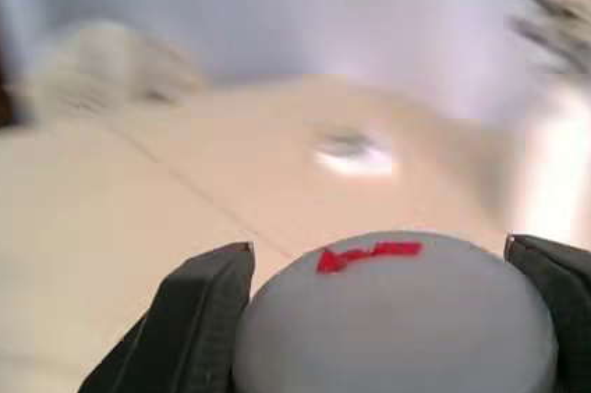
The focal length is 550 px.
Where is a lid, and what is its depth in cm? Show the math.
Pixel: (395, 361)
Edges: (234, 365), (555, 365)
Apparent size = 555 − 234 = 321 px
Real size ≈ 4.5 cm
Depth = focal length × real size ÷ apparent size = 550 × 4.5 ÷ 321 = 7.7 cm
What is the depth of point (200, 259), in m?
0.086
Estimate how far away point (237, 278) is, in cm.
8.7
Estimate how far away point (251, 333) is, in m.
0.083
